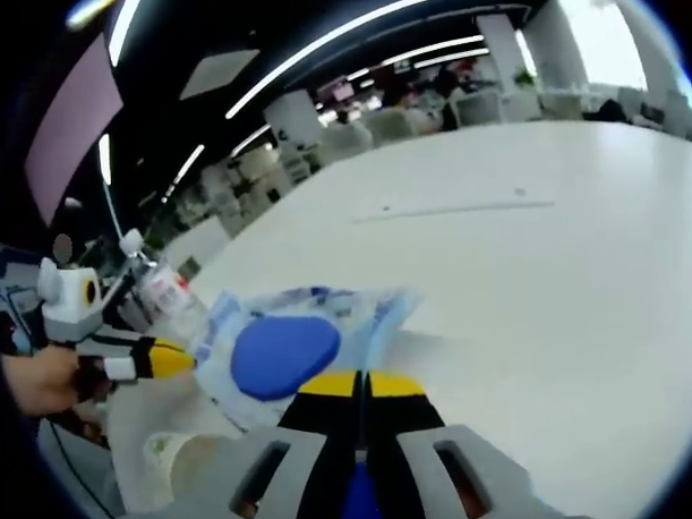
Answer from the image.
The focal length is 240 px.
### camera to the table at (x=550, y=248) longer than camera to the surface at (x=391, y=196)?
No.

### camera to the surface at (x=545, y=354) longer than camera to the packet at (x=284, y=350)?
No.

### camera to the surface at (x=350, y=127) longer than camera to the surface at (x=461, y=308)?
Yes.

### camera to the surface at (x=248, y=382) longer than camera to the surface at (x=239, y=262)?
No.

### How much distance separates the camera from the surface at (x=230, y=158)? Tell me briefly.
Its depth is about 456.3 centimeters.

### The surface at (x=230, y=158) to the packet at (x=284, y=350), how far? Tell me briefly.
Roughly 558.6 centimeters in a straight line.

